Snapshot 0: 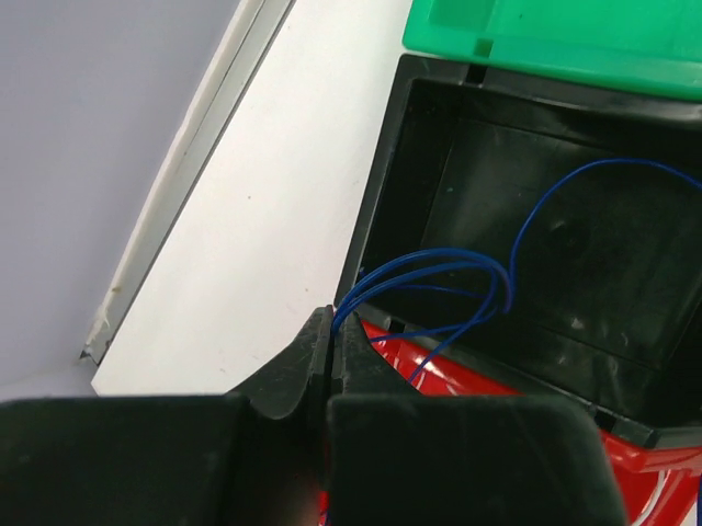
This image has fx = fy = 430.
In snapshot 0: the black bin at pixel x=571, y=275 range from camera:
0.227 m
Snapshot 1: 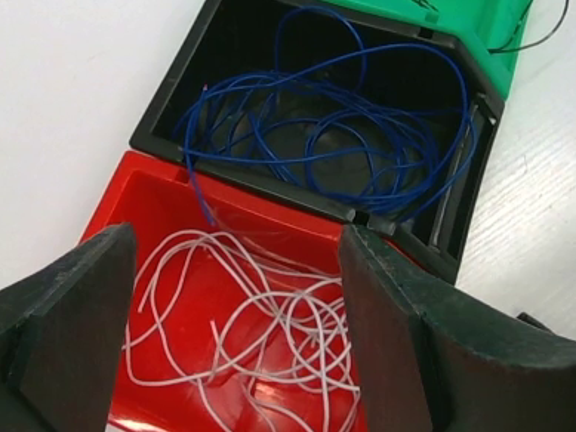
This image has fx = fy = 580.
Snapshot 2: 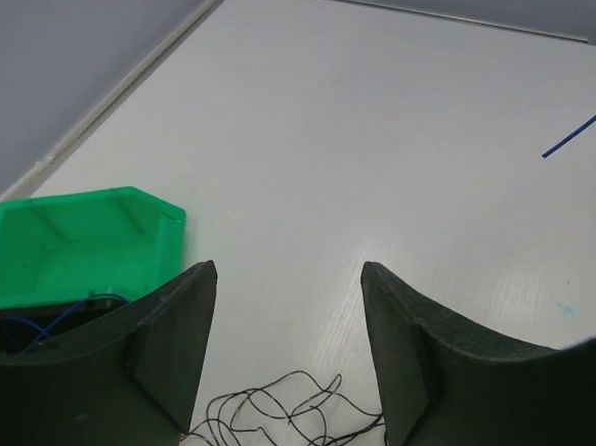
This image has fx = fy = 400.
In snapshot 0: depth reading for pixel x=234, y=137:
0.328 m
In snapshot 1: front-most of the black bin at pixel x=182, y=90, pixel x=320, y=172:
The black bin at pixel x=182, y=90
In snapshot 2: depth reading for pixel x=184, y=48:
0.673 m
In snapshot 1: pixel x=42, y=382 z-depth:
0.085 m
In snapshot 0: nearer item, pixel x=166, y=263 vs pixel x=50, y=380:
Pixel x=166, y=263
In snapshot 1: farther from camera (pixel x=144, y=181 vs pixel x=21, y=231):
Pixel x=21, y=231
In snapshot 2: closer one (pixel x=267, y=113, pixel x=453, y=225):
Pixel x=453, y=225
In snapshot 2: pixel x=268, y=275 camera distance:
0.427 m
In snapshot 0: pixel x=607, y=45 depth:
0.205 m
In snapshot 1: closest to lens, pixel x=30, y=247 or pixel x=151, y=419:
Pixel x=151, y=419
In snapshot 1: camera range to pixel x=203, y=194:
0.286 m
